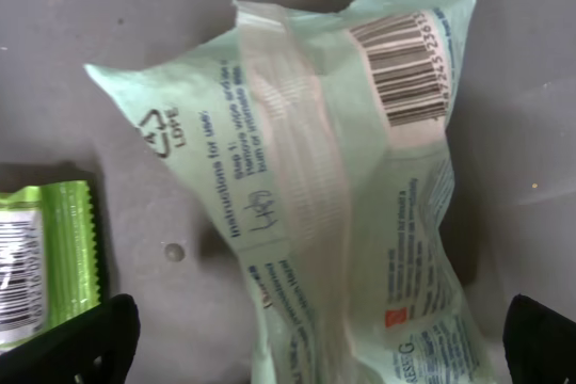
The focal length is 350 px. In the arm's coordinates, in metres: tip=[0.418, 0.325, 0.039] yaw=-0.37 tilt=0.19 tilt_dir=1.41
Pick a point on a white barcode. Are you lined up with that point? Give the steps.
White barcode: at (10, 304)
Where the gripper would land: (316, 280)
Error right in the picture ≈ -0.087 m
Error up in the picture ≈ 0.000 m
Picture right, in the arm's axes = (cos(yaw), sin(yaw)) = (cos(-0.37), sin(-0.37)) = (0.932, -0.362)
Picture up, in the arm's axes = (-sin(yaw), cos(yaw)) = (0.362, 0.932)
Move = error right × picture right + error up × picture up = -0.087 × (0.932, -0.362) + 0.000 × (0.362, 0.932) = (-0.081, 0.031) m
Goal = tip + move = (0.418, 0.325) + (-0.081, 0.031) = (0.337, 0.356) m
Distance to move = √((-0.081)² + 0.031²) = 0.087 m
Lined up (within 0.02 m)? 0.087 ≥ 0.02, so no
